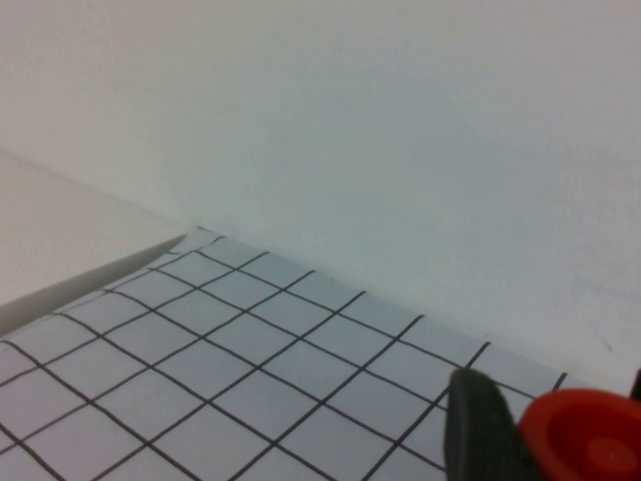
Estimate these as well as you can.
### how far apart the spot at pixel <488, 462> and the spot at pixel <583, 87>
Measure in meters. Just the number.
0.272

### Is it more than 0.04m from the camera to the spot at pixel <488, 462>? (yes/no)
Yes

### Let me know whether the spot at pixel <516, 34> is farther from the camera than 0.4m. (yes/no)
No

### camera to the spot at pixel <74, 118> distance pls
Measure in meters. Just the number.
0.569

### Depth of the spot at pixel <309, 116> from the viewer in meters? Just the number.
0.407

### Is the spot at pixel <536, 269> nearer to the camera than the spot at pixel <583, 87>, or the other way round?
spot at pixel <583, 87>

